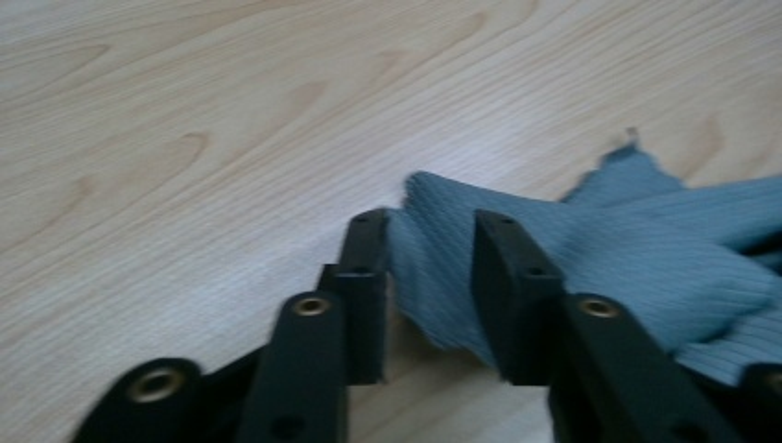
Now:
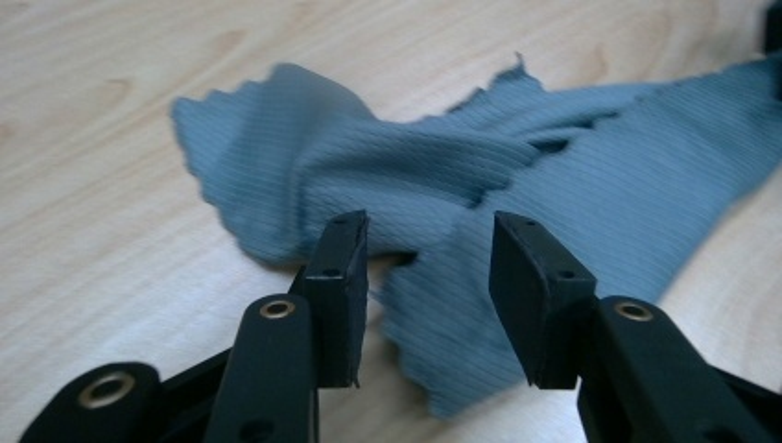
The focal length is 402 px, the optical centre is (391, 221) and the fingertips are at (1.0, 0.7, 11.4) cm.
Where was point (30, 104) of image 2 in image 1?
[107, 158]
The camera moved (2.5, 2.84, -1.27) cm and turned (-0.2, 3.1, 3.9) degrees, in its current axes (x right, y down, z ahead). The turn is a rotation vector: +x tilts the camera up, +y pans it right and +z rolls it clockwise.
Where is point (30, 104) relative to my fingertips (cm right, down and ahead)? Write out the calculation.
Match in image 1: (107, 158)
Lens distortion: small
Without the rotation = (107, 158) rotated by (0.2, -3.1, -3.9) degrees = (69, 175)
Parallax in y = 175 - 104 = 71 px
Pixels from centre = 175 - 221 = -46 px
Depth = (focal length × move down - pixels from centre × move ahead) / parallax = (402 × 2.84 - (-46) × (-1.27)) / 71 = (1141.68 - 58.42) / 71 = 1083.26 / 71 = 15.3 cm
Right of the camera ≈ -13.9 cm
Down from the camera ≈ -4.5 cm
Offset = (right, down, depth) - fingertips = (-13.9, -4.5, 15.3) - (1.0, 0.7, 11.4) = (-14.9, -5.2, 3.9) cm
Between the fingers? no
